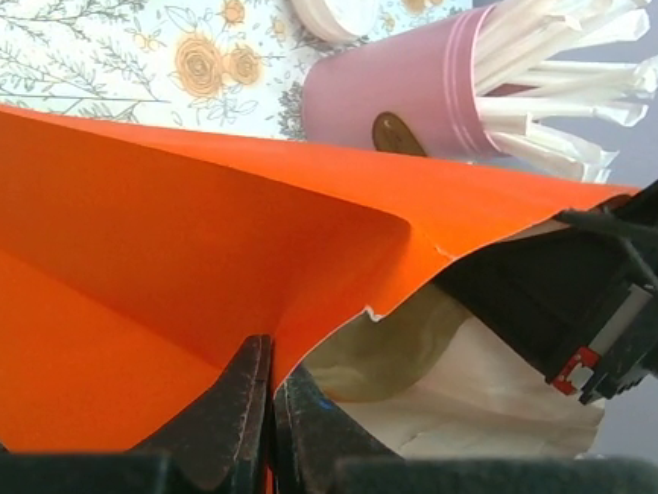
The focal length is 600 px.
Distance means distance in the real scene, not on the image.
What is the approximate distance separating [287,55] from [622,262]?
1.078 feet

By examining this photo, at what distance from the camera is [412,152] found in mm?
445

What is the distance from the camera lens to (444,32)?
0.42 meters

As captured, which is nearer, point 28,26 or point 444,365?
point 444,365

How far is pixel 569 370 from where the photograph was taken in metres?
0.23

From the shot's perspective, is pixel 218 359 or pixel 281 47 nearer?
pixel 218 359

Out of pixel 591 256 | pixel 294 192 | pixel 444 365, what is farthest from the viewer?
pixel 444 365

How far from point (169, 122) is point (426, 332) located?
0.24 metres

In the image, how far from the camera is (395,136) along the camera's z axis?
1.454 feet

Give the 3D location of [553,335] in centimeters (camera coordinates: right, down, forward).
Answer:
(9.3, 3.7, 25.4)

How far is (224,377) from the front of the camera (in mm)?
110

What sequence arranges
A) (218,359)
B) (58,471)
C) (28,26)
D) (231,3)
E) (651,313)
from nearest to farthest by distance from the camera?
1. (58,471)
2. (218,359)
3. (651,313)
4. (28,26)
5. (231,3)

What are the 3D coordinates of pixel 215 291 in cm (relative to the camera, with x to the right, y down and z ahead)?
(-3.0, 1.2, 15.5)

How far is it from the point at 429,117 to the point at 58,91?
0.791 ft

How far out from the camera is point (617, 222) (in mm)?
235

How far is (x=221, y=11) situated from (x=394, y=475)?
455 mm

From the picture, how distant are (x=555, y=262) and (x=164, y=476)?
250 millimetres

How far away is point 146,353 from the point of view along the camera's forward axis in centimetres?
17.8

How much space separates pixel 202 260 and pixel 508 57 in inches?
13.70

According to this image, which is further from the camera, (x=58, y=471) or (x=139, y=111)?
(x=139, y=111)

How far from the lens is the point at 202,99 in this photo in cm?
42.7

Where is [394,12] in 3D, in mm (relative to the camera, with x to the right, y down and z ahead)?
(61, -222, 587)

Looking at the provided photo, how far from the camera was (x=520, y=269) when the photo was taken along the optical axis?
266 millimetres
